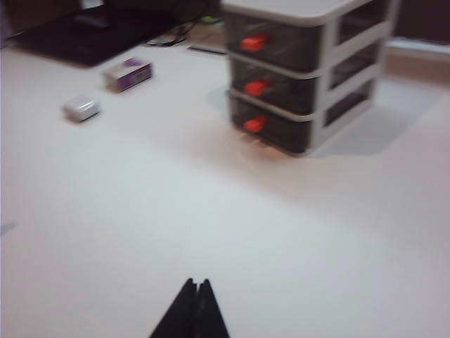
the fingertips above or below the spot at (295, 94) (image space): below
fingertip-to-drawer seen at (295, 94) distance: 0.28 m
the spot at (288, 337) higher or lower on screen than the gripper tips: lower
